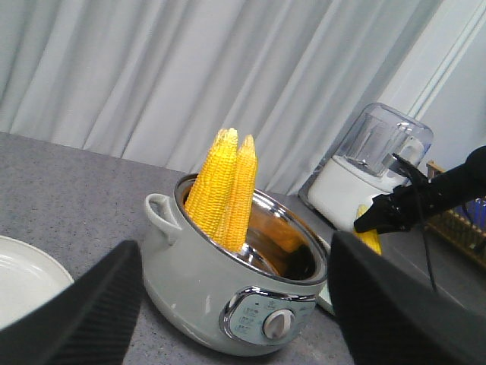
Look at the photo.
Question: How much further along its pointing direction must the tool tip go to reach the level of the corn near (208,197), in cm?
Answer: about 32.1 centimeters

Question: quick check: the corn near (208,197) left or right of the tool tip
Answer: left

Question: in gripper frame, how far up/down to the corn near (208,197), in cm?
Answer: 13.5 centimeters down

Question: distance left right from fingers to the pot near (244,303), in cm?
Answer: 1.5 centimeters to the right

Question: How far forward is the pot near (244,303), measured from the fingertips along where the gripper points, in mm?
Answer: about 224 millimeters

